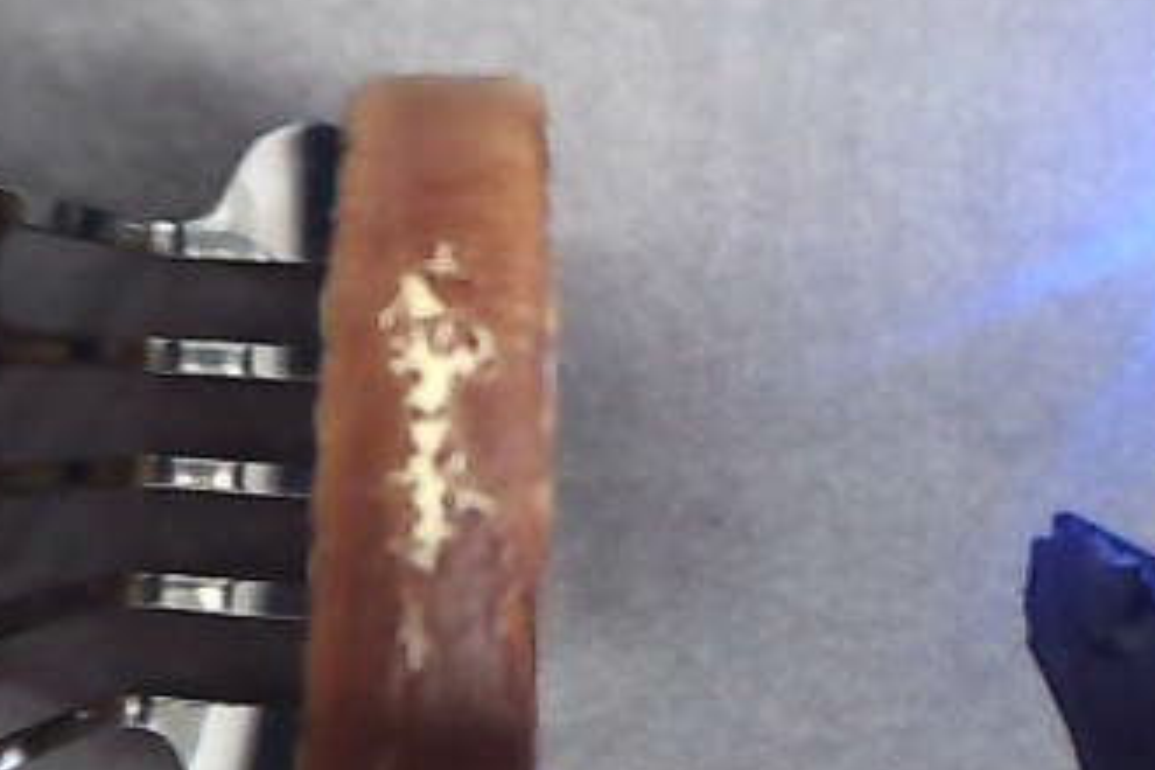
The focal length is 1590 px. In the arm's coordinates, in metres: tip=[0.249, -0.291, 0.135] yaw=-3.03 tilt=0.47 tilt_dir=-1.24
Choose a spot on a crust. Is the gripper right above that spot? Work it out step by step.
Crust: pixel (428, 572)
Going straight down, the gripper lands at: (504, 575)
Error right in the image ≈ -0.003 m
Error up in the image ≈ 0.002 m
Image right, in the arm's axes = (cos(yaw), sin(yaw)) = (cos(-3.03), sin(-3.03)) = (-0.994, -0.111)
Image up, in the arm's axes = (-sin(yaw), cos(yaw)) = (0.111, -0.994)
Move = error right * image right + error up * image up = -0.003 * (-0.994, -0.111) + 0.002 * (0.111, -0.994) = (0.003, -0.002) m
New position = tip + move = (0.249, -0.291) + (0.003, -0.002) = (0.252, -0.293) m
Length of the move = sqrt(0.003^2 + (-0.002)^2) = 0.004 m
Lined up (within 0.02 m)? 0.004 < 0.02, so yes
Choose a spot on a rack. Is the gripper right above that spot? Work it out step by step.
Rack: pixel (113, 467)
Going straight down, the gripper lands at: (504, 575)
Error right in the image ≈ -0.078 m
Error up in the image ≈ 0.006 m
Image right, in the arm's axes = (cos(yaw), sin(yaw)) = (cos(-3.03), sin(-3.03)) = (-0.994, -0.111)
Image up, in the arm's axes = (-sin(yaw), cos(yaw)) = (0.111, -0.994)
Move = error right * image right + error up * image up = -0.078 * (-0.994, -0.111) + 0.006 * (0.111, -0.994) = (0.078, 0.003) m
New position = tip + move = (0.249, -0.291) + (0.078, 0.003) = (0.327, -0.288) m
Length of the move = sqrt(0.078^2 + 0.003^2) = 0.078 m
Lined up (within 0.02 m)? 0.078 >= 0.02, so no
